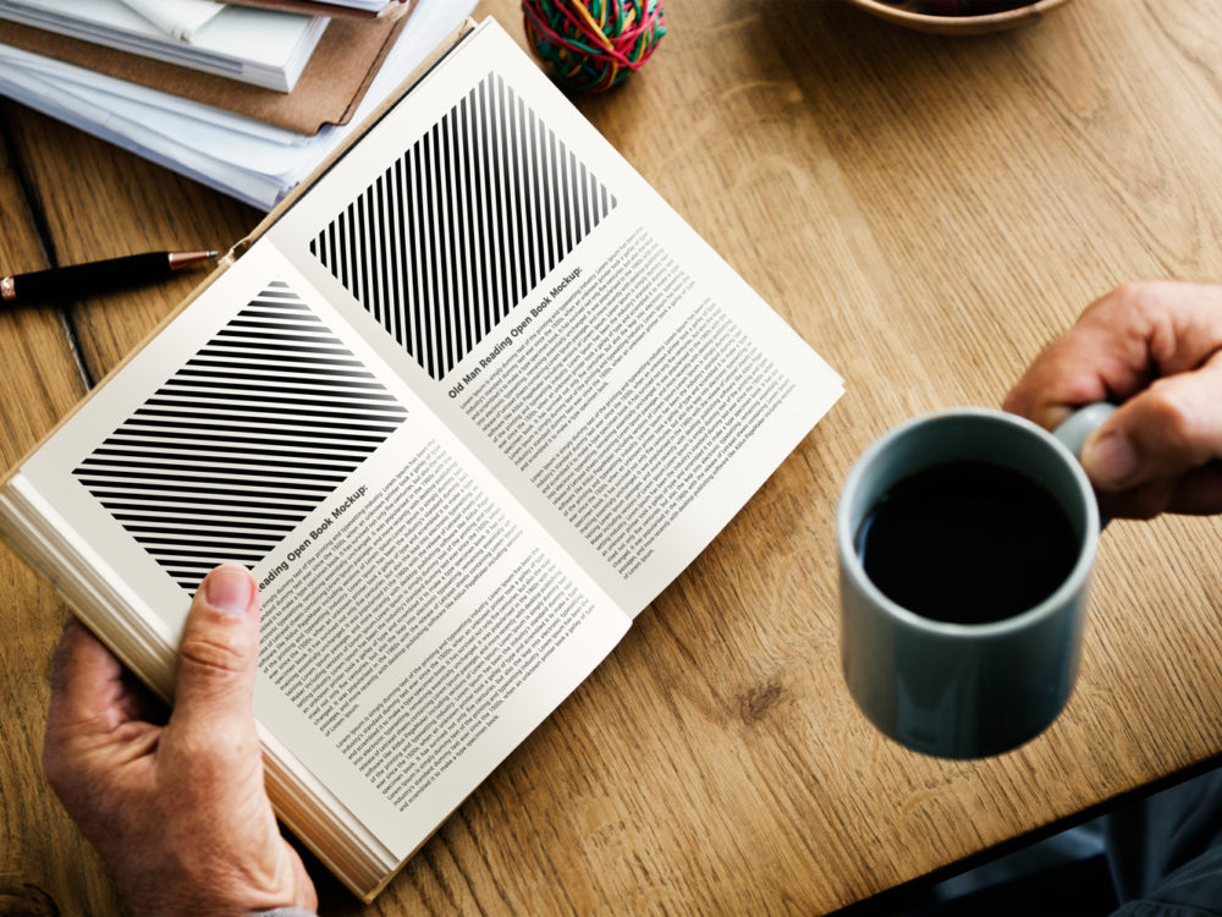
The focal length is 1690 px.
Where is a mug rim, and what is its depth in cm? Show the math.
Position in the image: (956, 627)
Opposite edges: (836, 512), (1097, 544)
Span in pixels = √((1097 − 836)² + (544 − 512)²) = 263 px
Actual span ≈ 7.6 cm
Depth = focal length × actual span ÷ span in pixels = 1690 × 7.6 ÷ 263 = 48.8 cm
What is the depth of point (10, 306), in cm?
71.6
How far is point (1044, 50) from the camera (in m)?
0.75
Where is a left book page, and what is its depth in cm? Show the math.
Position in the image: (321, 552)
Opposite edges: (131, 361), (512, 747)
Span in pixels = √((512 − 131)² + (747 − 361)²) = 542 px
Actual span ≈ 20.9 cm
Depth = focal length × actual span ÷ span in pixels = 1690 × 20.9 ÷ 542 = 65.2 cm
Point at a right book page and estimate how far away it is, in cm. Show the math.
Position in the image: (560, 314)
Opposite edges: (379, 124), (736, 510)
Span in pixels = √((736 − 379)² + (510 − 124)²) = 526 px
Actual span ≈ 21.2 cm
Depth = focal length × actual span ÷ span in pixels = 1690 × 21.2 ÷ 526 = 68.1 cm
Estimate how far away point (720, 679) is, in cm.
66.2
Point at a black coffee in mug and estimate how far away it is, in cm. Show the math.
Position in the image: (967, 542)
Opposite edges: (857, 542), (1079, 544)
Span in pixels = √((1079 − 857)² + (544 − 542)²) = 222 px
Actual span ≈ 7.0 cm
Depth = focal length × actual span ÷ span in pixels = 1690 × 7.0 ÷ 222 = 53.3 cm
